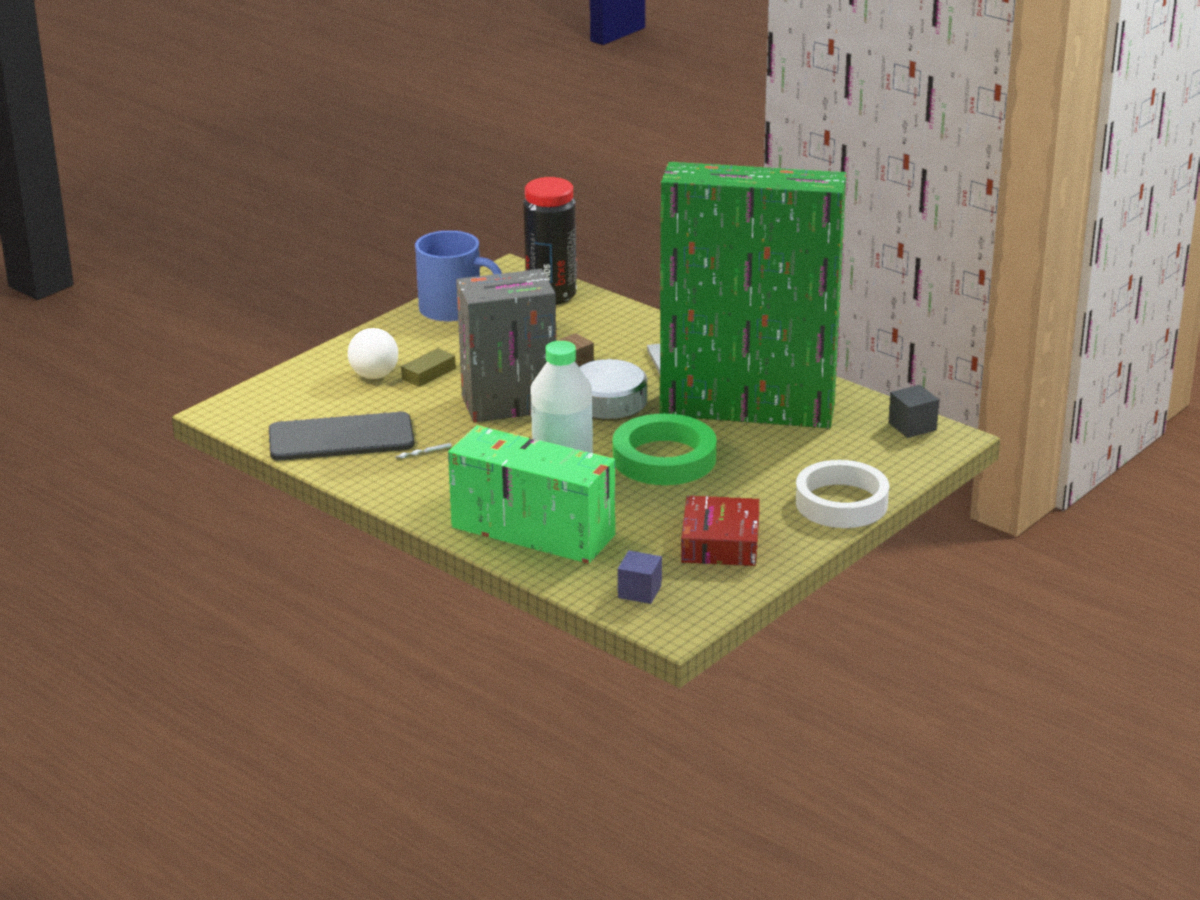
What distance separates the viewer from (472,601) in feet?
11.514

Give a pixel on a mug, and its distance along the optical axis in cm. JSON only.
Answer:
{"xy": [443, 269], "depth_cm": 264.8}

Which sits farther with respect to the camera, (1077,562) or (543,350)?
(1077,562)

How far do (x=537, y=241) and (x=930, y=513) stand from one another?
4.165ft

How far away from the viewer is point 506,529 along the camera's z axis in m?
2.251

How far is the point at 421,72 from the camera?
549.8 cm

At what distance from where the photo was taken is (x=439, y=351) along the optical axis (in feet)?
8.461

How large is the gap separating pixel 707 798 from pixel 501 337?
92.9 cm

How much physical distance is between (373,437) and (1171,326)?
1.848 metres

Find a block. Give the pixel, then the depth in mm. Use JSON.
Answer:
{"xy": [428, 367], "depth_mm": 2546}

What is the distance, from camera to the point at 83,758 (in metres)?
3.177

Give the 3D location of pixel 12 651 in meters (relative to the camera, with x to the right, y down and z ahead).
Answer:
(-0.888, 0.305, 3.403)

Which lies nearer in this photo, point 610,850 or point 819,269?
point 819,269

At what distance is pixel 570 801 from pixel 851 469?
3.045 feet

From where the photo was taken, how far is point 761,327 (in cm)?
240.4

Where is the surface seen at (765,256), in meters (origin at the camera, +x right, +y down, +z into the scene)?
(0.174, -0.203, 2.361)

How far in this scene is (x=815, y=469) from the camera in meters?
2.331

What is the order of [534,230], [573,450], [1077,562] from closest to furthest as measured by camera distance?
[573,450], [534,230], [1077,562]

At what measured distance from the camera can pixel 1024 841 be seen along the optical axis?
3.006m
